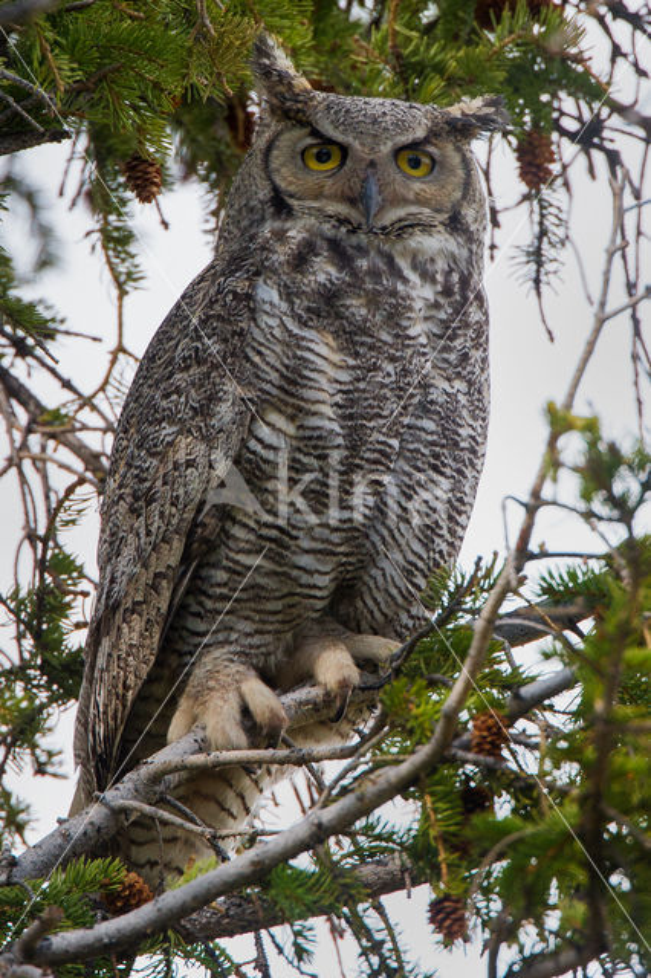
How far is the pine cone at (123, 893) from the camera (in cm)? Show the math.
Endpoints: (103, 907), (146, 883)
Real size ≈ 2.9 cm
Apparent size = √((146 - 103)² + (907 - 883)²) = 49 px
Focal length ≈ 16270 px
Distance = focal length · real size / apparent size = 16270 · 2.9 / 49 = 962.9 cm
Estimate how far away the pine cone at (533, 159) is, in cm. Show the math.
Endpoints: (530, 128), (540, 189)
Real size ≈ 3.7 cm
Apparent size = √((540 - 530)² + (189 - 128)²) = 62 px
Distance = focal length · real size / apparent size = 16270 · 3.7 / 62 = 971.0 cm
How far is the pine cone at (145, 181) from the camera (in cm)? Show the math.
Endpoints: (143, 154), (143, 204)
Real size ≈ 3.0 cm
Apparent size = 204 - 154 = 50 px
Distance = focal length · real size / apparent size = 16270 · 3.0 / 50 = 976.2 cm
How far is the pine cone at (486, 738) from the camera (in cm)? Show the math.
Endpoints: (487, 711), (487, 757)
Real size ≈ 2.7 cm
Apparent size = 757 - 711 = 46 px
Distance = focal length · real size / apparent size = 16270 · 2.7 / 46 = 955.0 cm
